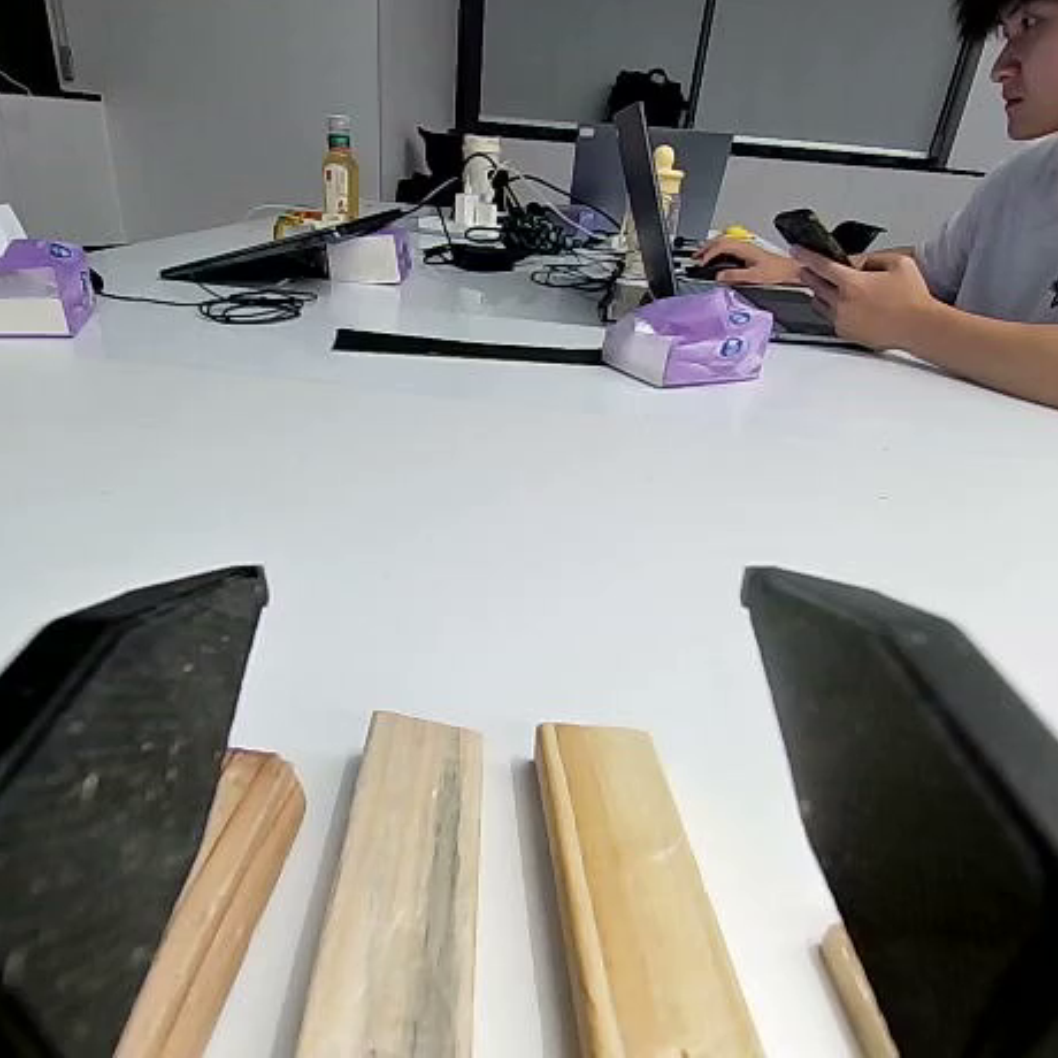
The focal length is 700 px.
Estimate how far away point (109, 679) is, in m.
0.067
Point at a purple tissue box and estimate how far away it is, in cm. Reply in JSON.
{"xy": [33, 288], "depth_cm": 55.6}
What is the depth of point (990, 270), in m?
0.867
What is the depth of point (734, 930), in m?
0.181
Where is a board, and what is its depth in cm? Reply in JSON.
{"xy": [652, 978], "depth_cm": 14.9}
